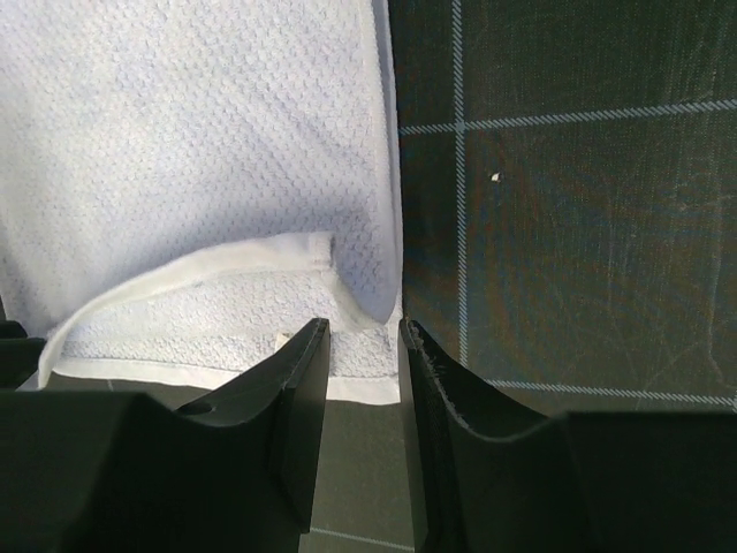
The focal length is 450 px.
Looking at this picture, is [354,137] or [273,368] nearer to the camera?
[273,368]

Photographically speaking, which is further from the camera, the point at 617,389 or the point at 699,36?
the point at 617,389

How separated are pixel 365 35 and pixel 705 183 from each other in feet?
0.425

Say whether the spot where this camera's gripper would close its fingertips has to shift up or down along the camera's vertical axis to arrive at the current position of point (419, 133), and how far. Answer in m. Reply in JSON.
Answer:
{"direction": "up", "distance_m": 0.073}

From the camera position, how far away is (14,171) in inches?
9.19

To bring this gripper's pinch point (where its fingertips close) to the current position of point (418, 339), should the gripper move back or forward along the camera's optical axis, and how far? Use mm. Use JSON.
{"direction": "back", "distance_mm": 29}

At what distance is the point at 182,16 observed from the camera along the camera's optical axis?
7.23 inches

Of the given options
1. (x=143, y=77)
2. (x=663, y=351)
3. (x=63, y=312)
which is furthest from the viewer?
(x=63, y=312)

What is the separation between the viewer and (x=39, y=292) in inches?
10.02

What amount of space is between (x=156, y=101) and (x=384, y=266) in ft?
0.408

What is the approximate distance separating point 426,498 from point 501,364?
0.121m

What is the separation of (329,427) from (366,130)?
0.149 m

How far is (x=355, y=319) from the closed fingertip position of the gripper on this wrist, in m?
0.041

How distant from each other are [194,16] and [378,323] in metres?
0.147

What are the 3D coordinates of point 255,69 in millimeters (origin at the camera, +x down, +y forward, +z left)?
(-84, 183, 47)

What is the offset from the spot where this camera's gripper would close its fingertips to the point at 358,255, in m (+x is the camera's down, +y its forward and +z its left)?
(-0.027, 0.040, 0.002)

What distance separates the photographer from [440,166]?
0.575ft

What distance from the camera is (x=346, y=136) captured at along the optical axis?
0.179m

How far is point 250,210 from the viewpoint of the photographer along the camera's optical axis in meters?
0.200

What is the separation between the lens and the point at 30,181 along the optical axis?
0.233 metres

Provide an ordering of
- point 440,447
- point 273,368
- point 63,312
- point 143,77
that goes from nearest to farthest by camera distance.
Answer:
point 440,447
point 273,368
point 143,77
point 63,312

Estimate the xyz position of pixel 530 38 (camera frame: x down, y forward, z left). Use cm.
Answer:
(-8.1, 15.3, -5.5)

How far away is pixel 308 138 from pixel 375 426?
140 mm

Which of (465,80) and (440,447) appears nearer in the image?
(440,447)

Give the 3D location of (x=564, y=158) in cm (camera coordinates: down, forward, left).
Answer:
(-4.2, 16.2, -7.0)

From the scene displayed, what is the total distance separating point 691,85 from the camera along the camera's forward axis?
0.144 metres

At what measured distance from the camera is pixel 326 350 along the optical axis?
13.4 cm
